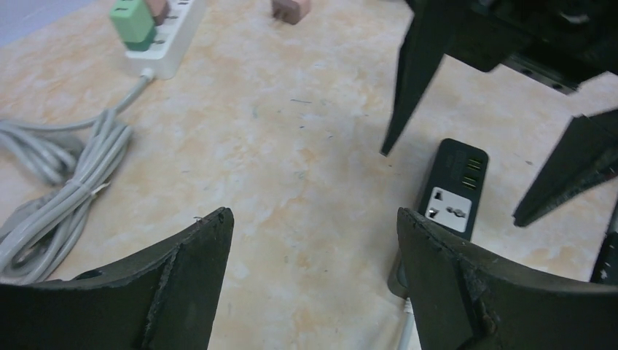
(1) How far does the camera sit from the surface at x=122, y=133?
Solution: 31.3 cm
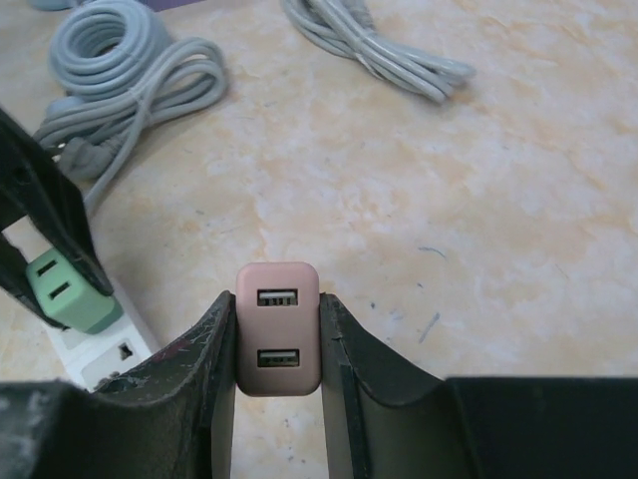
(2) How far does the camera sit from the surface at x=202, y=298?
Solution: 30.4 cm
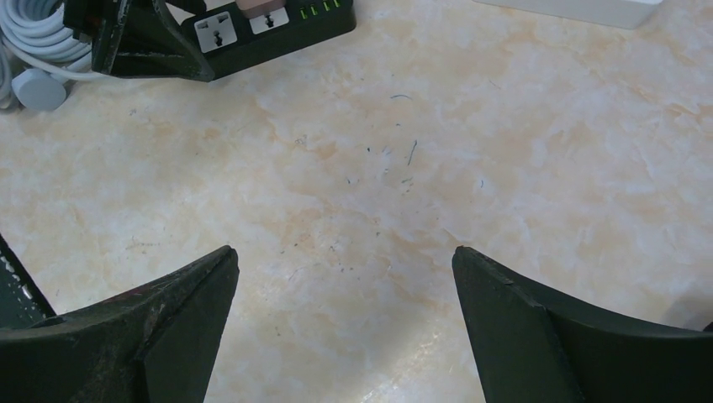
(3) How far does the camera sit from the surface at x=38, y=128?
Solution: 35.6 cm
